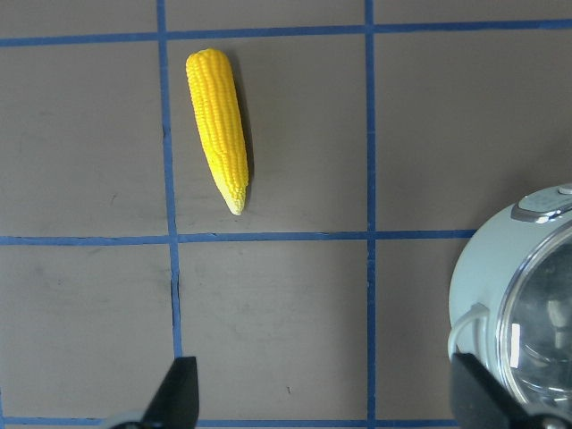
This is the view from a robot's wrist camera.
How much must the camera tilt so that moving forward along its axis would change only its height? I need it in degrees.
about 6 deg

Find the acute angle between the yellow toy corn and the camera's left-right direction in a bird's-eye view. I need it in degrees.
about 80 deg

